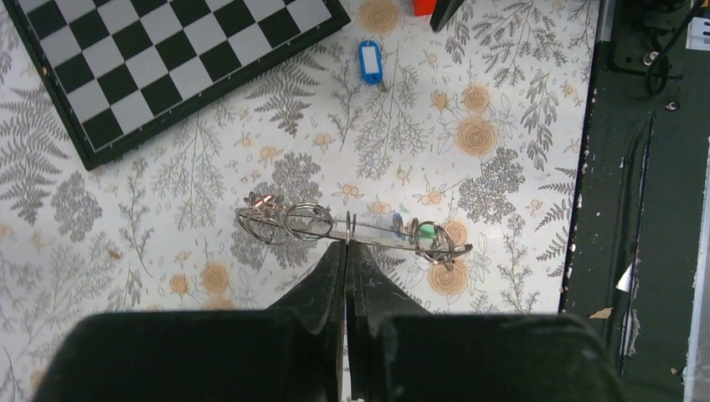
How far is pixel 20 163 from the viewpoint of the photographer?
39.4cm

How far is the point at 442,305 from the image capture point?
1.184 ft

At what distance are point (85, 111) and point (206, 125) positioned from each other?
0.124 metres

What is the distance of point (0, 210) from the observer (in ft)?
1.277

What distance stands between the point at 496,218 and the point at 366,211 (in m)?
0.134

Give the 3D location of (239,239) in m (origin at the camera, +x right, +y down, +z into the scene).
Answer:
(-0.122, 0.037, 0.376)

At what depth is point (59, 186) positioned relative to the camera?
39.0 cm

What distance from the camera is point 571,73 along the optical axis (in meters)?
0.381

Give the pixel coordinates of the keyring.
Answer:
(416, 234)

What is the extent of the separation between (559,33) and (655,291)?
0.931 feet

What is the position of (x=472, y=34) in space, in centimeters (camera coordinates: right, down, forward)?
(12.6, -18.5, 38.9)

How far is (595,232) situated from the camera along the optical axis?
14.22 inches

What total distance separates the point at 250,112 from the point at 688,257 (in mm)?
470

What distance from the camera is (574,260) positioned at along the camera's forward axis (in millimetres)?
359

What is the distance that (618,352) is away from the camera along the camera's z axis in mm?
347

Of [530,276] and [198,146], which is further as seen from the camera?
[198,146]

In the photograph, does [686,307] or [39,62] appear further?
[39,62]
